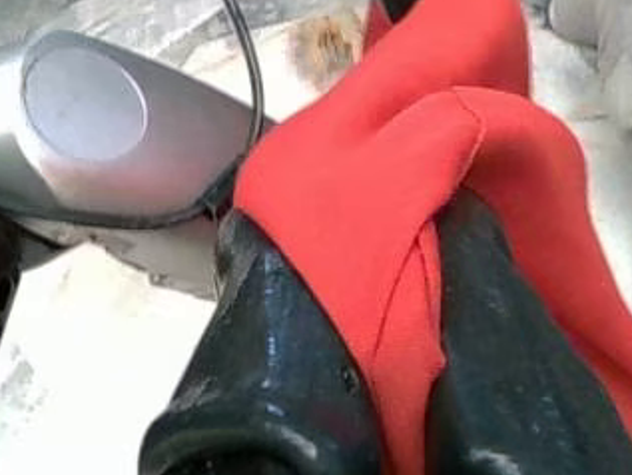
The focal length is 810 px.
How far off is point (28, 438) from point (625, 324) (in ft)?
3.493

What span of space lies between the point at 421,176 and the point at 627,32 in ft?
2.731

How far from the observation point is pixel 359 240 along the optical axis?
6.9cm

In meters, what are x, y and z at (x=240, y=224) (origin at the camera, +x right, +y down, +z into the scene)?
(-0.007, -0.001, 0.076)

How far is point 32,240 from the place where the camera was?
1.035 ft

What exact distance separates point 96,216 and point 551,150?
243mm

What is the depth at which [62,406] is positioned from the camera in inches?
42.39

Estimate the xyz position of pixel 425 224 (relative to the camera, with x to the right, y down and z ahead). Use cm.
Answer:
(0.9, -0.1, 7.2)

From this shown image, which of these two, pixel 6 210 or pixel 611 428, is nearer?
pixel 611 428

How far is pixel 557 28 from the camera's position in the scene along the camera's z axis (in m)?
1.092

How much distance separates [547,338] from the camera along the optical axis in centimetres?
6.4

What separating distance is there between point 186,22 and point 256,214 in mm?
1348

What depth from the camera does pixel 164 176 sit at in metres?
0.328

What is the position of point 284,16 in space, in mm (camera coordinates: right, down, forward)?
(-53, -356, 1281)

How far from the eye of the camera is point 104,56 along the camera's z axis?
1.072ft

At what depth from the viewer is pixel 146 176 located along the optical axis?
322mm

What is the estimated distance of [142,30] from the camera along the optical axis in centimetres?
138.4

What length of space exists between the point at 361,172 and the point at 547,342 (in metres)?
0.024

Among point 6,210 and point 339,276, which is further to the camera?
point 6,210
